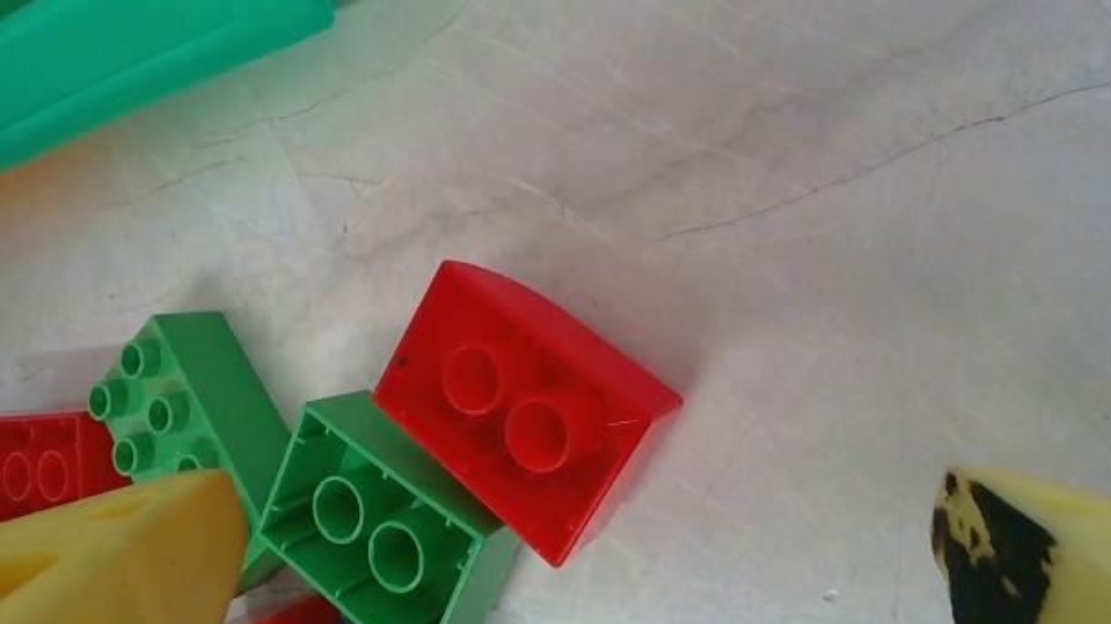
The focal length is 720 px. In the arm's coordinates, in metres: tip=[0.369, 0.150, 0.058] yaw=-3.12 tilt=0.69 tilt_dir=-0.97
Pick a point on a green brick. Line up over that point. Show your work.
Green brick: pixel (367, 515)
Where the gripper would land: (686, 444)
Gap right in the image ≈ -0.057 m
Gap up in the image ≈ -0.014 m
Image right, in the arm's axes = (cos(yaw), sin(yaw)) = (cos(-3.12), sin(-3.12)) = (-1.000, -0.022)
Image up, in the arm's axes = (-sin(yaw), cos(yaw)) = (0.022, -1.000)
Move = gap right × image right + gap up × image up = -0.057 × (-1.000, -0.022) + (-0.014) × (0.022, -1.000) = (0.057, 0.015) m
New position = tip + move = (0.369, 0.150) + (0.057, 0.015) = (0.426, 0.165) m
Length of the move = √(0.057² + 0.015²) = 0.059 m
Lined up already (within 0.02 m)? 0.059 ≥ 0.02, so no
